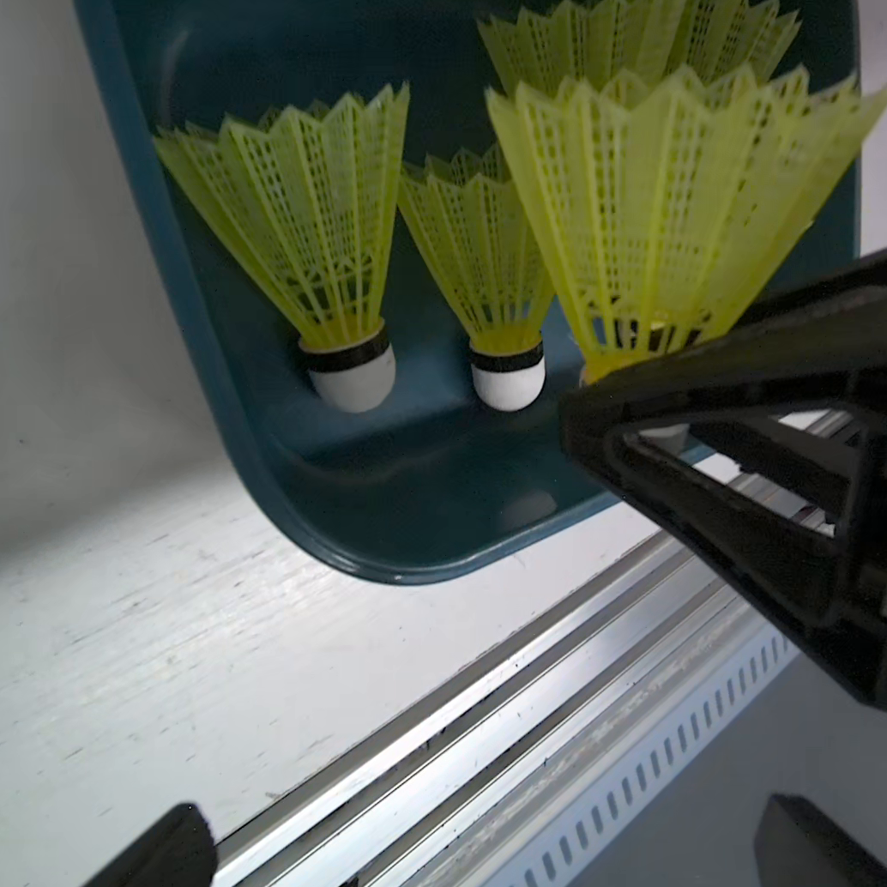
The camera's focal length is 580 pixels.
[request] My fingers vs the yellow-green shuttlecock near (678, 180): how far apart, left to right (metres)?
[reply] Right 0.034 metres
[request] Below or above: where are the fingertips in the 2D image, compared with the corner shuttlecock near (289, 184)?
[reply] Below
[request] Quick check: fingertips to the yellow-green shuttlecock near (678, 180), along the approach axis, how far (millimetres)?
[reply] 57 millimetres
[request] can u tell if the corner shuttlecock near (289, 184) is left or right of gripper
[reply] Left
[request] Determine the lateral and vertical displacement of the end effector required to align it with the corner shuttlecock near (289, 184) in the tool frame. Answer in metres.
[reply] Left 0.047 metres / up 0.089 metres
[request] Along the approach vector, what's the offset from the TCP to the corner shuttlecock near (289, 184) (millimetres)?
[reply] 86 millimetres
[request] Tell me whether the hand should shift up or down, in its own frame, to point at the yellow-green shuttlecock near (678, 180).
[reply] Up
